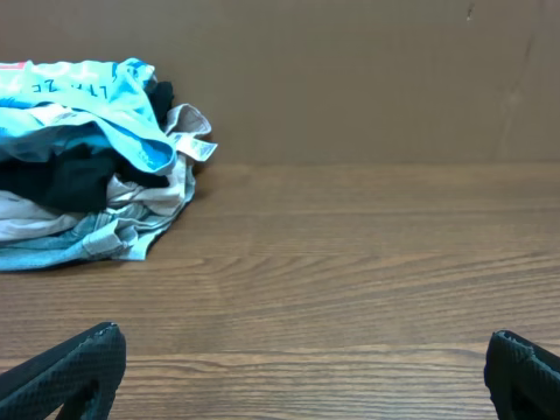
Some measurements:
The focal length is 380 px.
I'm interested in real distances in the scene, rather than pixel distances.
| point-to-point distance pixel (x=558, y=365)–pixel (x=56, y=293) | 0.400 m |
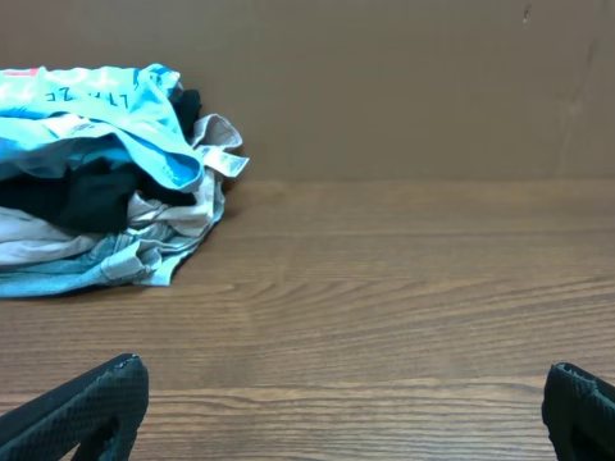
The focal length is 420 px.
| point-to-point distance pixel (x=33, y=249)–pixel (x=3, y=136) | 0.096 m |
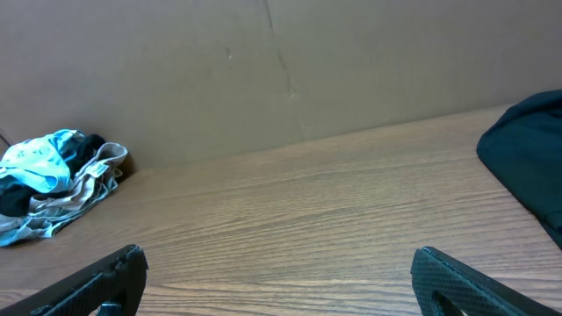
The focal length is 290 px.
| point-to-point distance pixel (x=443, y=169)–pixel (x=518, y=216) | 0.119 m |
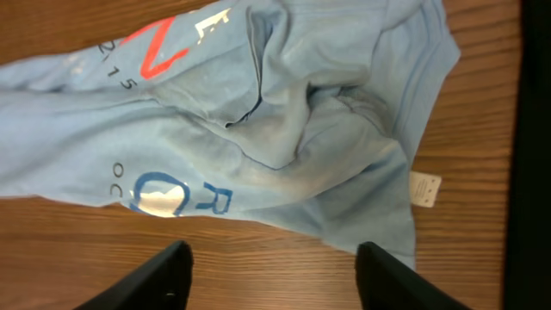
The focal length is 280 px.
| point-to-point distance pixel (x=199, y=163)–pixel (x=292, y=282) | 0.144 m |
